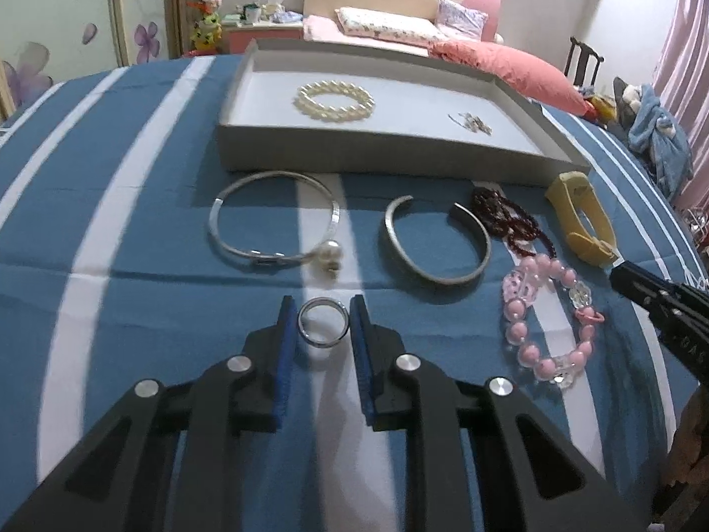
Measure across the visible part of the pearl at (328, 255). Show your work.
Real size ≈ 1.5 cm
Opposite edges: (326, 270), (332, 239)
Size in pixels = √((332 - 326)² + (270 - 239)²) = 32 px
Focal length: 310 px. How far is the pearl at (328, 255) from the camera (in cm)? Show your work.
Depth = focal length × real size / size in pixels = 310 × 1.5 / 32 = 14.5 cm
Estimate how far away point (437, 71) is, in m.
0.334
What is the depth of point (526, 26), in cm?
176.8
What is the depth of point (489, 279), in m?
0.155
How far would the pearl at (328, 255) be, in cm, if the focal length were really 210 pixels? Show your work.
Depth = focal length × real size / size in pixels = 210 × 1.5 / 32 = 9.8 cm
